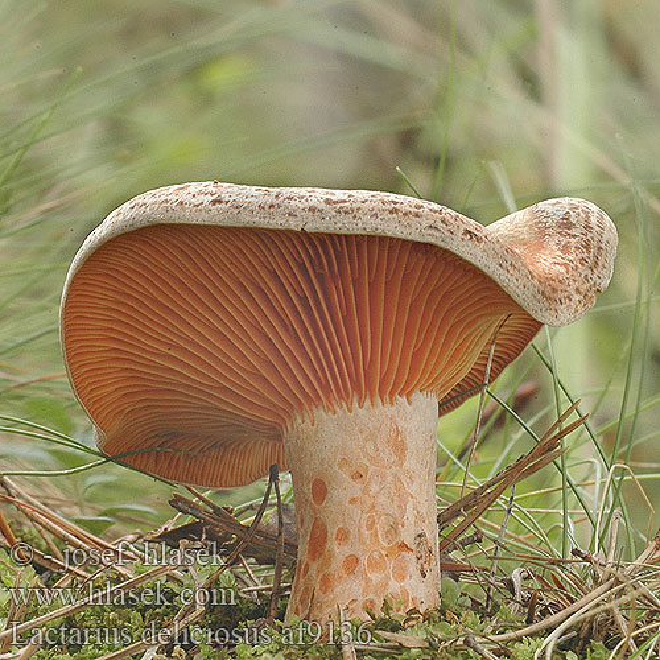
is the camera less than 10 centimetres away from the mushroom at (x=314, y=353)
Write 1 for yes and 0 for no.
0
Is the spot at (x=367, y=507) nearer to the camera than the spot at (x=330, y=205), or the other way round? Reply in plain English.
The spot at (x=330, y=205) is the nearer one.
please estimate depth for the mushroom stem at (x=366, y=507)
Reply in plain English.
Its depth is about 20.5 centimetres.
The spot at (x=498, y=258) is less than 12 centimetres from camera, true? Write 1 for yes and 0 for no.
0
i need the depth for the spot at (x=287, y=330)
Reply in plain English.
It's 20.6 centimetres away.
